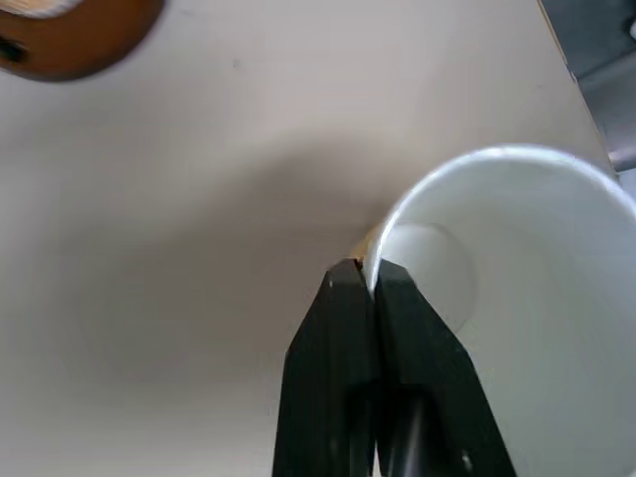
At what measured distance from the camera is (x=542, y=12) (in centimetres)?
16.7

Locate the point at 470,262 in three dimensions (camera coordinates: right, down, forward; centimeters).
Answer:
(5.7, 0.9, 14.6)

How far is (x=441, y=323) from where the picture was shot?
0.222ft

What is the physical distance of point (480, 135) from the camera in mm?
169

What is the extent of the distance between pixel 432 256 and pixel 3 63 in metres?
0.188

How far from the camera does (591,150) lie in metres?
0.171

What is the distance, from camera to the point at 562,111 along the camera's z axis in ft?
0.557

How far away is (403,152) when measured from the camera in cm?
16.8

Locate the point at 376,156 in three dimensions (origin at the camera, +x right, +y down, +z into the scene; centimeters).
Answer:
(2.5, -3.5, 16.8)

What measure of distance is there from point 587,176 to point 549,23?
0.137 m

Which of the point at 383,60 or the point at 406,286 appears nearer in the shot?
the point at 406,286

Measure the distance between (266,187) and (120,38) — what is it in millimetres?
82

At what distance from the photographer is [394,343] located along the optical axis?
64mm

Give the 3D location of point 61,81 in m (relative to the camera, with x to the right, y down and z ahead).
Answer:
(-0.108, -0.066, 0.166)

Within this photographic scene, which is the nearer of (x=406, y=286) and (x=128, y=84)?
(x=406, y=286)

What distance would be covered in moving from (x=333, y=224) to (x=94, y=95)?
0.115m

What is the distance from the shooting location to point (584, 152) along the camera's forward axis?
6.71 inches

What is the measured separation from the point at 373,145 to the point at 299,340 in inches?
4.72

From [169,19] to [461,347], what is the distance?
17.2cm

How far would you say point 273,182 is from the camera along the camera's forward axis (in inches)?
6.62

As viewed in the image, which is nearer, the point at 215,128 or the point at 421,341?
the point at 421,341
